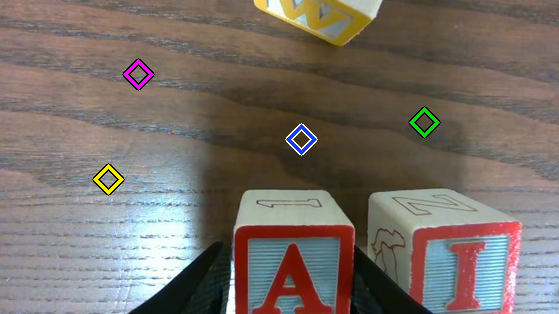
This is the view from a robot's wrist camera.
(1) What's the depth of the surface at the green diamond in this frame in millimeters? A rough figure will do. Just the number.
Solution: 97
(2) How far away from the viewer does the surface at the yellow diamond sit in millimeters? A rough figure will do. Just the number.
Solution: 93
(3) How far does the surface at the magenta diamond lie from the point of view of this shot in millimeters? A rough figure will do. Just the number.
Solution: 88
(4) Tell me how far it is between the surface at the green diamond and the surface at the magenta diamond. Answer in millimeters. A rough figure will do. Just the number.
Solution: 95
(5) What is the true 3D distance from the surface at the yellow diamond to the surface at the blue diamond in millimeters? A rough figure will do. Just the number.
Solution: 65
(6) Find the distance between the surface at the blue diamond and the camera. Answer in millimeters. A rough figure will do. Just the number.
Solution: 95
